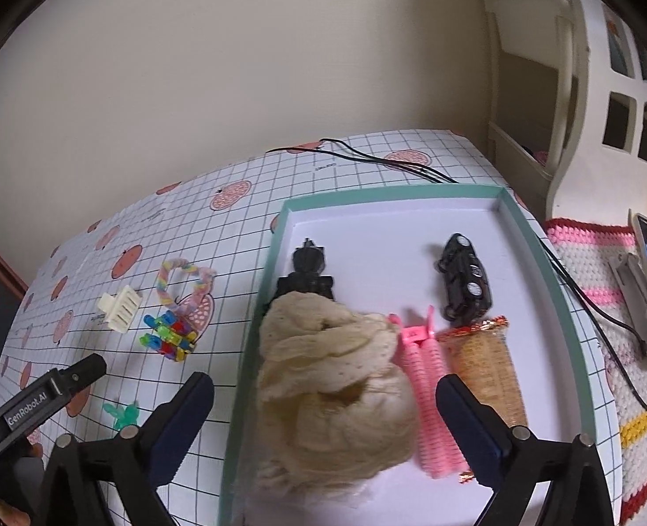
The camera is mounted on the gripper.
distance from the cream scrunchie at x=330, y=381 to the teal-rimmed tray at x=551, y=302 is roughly 7.0 inches
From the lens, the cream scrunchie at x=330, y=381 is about 4.3 inches away.
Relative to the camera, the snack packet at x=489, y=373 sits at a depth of 4.9 inches.
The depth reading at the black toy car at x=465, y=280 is 6.5 inches.
